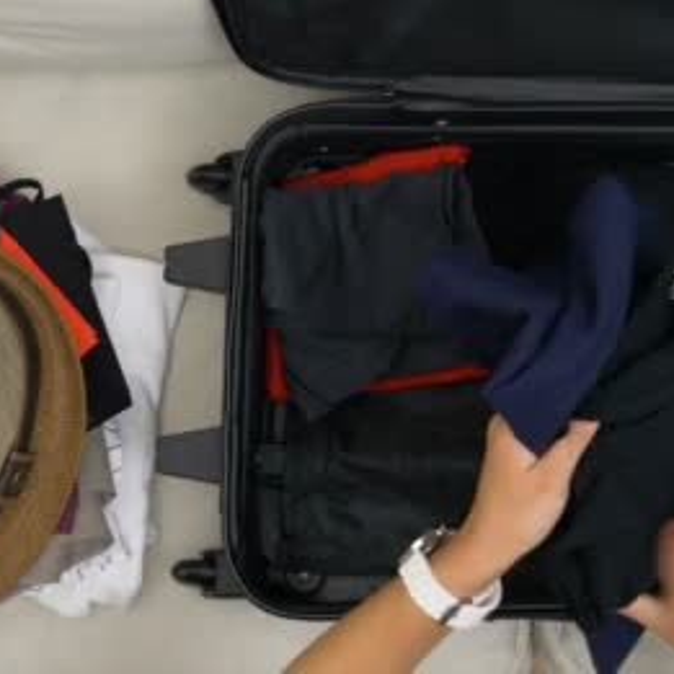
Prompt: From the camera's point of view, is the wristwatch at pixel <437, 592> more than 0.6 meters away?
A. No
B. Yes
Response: B

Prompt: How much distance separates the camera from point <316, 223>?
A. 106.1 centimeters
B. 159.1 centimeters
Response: A

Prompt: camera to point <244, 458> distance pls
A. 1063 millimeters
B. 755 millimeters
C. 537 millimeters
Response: A

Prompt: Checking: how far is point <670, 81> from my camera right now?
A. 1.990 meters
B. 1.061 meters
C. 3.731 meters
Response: B

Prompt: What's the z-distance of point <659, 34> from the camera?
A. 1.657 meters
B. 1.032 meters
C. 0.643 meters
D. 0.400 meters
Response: B

